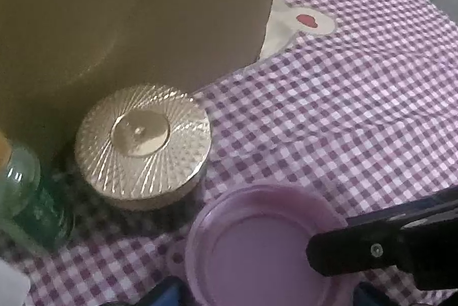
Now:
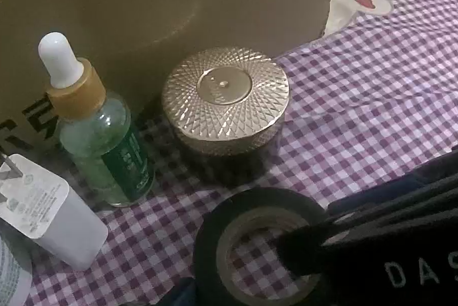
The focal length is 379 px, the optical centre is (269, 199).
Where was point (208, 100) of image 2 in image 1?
[122, 152]
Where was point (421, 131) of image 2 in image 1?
[359, 168]
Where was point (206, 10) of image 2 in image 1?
[125, 43]
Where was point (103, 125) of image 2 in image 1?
[12, 182]
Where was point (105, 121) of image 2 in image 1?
[14, 178]
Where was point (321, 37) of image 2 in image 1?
[257, 61]
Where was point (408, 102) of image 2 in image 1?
[347, 135]
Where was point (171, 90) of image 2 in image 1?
[84, 137]
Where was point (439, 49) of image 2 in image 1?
[384, 73]
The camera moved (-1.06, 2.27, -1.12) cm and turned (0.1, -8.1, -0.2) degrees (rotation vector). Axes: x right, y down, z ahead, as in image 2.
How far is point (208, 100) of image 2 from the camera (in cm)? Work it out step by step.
Same point in image 1: (122, 152)
Lens distortion: too large to triangulate
Depth ~ 15.3 cm
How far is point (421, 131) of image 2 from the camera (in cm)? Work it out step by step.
Same point in image 1: (359, 168)
Lens distortion: too large to triangulate
Depth ~ 20.3 cm
